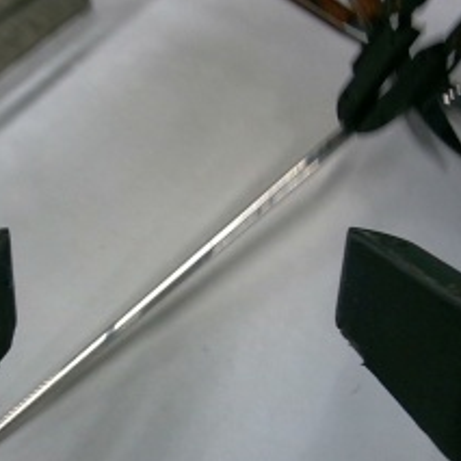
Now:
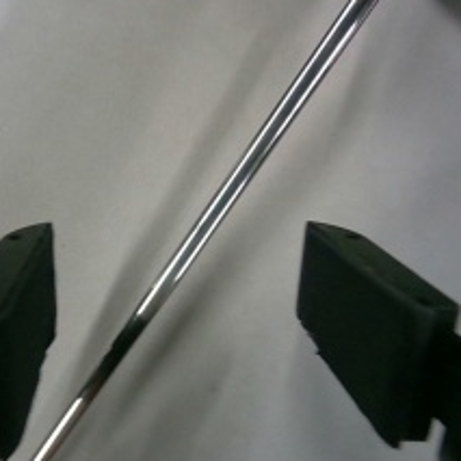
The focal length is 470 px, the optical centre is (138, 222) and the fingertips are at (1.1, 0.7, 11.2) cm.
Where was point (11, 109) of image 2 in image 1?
[96, 137]
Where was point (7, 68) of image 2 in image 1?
[98, 110]
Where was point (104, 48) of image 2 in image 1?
[168, 111]
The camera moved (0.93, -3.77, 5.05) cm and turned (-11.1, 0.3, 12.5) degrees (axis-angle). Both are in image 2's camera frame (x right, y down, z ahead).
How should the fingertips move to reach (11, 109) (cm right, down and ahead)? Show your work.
In image 1: (96, 137)
Lens distortion: small
Without the rotation = (96, 137) rotated by (11.1, -0.3, -12.5) degrees = (63, 51)
Parallax in y = 51 - 109 = -58 px
Pixels from centre = 51 - 222 = -171 px
Depth = (focal length * move down - pixels from centre * move ahead) / parallax = (470 * (-3.77) - (-171) * 5.05) / (-58) = (-1771.9 - (-863.55)) / (-58) = -908.35 / (-58) = 15.7 cm
Right of the camera = (x - centre x) * depth / focal length = (11 - 138) * 15.7 / 470 = -4.2 cm
Down from the camera = (y - centre y) * depth / focal length = (109 - 222) * 15.7 / 470 = -3.8 cm
From the fingertips = (right, down, depth) - fingertips = (-4.2, -3.8, 15.7) - (1.1, 0.7, 11.2) = (-5.3, -4.5, 4.5) cm
If I closed now, would that point be between the fingertips? no
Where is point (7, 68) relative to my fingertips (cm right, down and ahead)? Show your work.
In image 1: (98, 110)
Lens distortion: small
Without the rotation = (98, 110) rotated by (11.1, -0.3, -12.5) degrees = (58, 21)
Parallax in x = 58 - 7 = 51 px
Pixels from centre = 58 - 138 = -80 px
Depth = (focal length * move right - pixels from centre * move ahead) / parallax = (470 * 0.93 - (-80) * 5.05) / 51 = (437.1 - (-404)) / 51 = 841.1 / 51 = 16.5 cm
Right of the camera = (x - centre x) * depth / focal length = (7 - 138) * 16.5 / 470 = -4.6 cm
Down from the camera = (y - centre y) * depth / focal length = (68 - 222) * 16.5 / 470 = -5.4 cm
From the fingertips = (right, down, depth) - fingertips = (-4.6, -5.4, 16.5) - (1.1, 0.7, 11.2) = (-5.7, -6.1, 5.3) cm
If I closed now, would that point be between the fingertips? no
